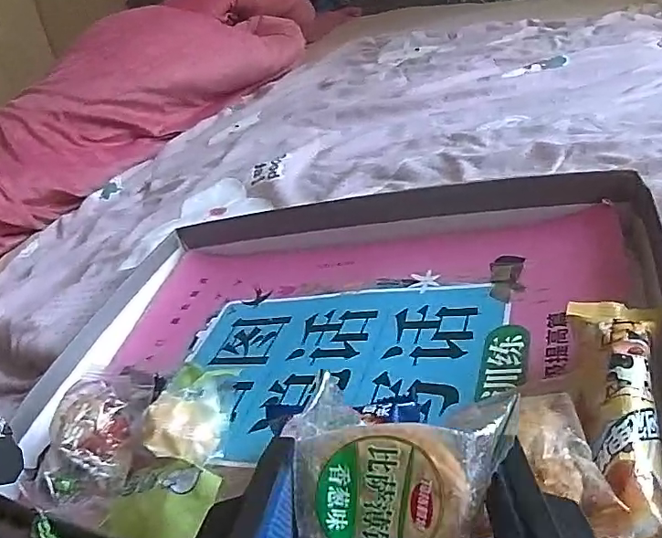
Q: Can you tell me whether the spot at (623, 273) or the spot at (73, 44) is closer to the camera?
A: That would be the spot at (623, 273).
Q: How far into the scene is the spot at (54, 482), counting from the camera?
A: 19.9 cm, roughly.
Q: camera to the spot at (617, 284) longer than camera to the spot at (47, 411)? Yes or no?
A: No.
Q: So how far is the spot at (397, 360) from the spot at (47, 411)?
A: Straight line: 19.1 cm.
Q: i need the depth for the spot at (62, 171)
A: 72.7 cm from the camera.
Q: How far is it from the spot at (73, 44) over to the spot at (54, 482)?
A: I get 79.2 cm.
Q: What is the distance between the camera and the spot at (397, 360)?
A: The spot at (397, 360) sits about 24.0 cm away.
